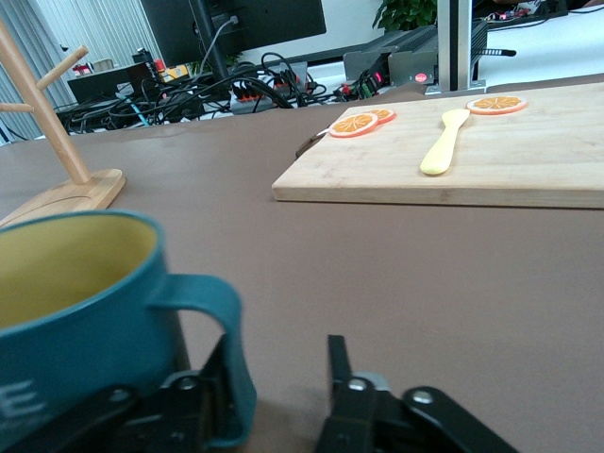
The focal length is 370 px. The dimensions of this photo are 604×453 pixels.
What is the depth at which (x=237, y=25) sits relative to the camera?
87.6 centimetres

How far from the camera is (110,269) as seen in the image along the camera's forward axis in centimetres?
14.3

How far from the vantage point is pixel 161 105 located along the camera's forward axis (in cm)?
82.0

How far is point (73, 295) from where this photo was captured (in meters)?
0.148

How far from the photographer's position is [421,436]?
100 millimetres

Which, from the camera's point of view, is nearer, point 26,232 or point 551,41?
point 26,232

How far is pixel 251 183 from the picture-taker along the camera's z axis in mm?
401

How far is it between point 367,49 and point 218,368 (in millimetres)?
751

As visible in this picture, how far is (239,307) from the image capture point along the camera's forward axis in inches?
4.75

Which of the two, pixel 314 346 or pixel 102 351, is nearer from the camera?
pixel 102 351

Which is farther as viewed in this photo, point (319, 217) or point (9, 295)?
point (319, 217)

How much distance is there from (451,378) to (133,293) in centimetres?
13.8

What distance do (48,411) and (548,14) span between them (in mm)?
1239

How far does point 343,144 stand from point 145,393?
0.328 metres

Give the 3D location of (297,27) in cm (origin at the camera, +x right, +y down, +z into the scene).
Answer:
(-1.6, -46.4, 83.3)

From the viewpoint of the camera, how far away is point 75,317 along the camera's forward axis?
92 mm

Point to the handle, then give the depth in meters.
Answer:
(228, 314), 0.112 meters

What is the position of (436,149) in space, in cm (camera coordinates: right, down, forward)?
(11.5, -7.1, 31.9)
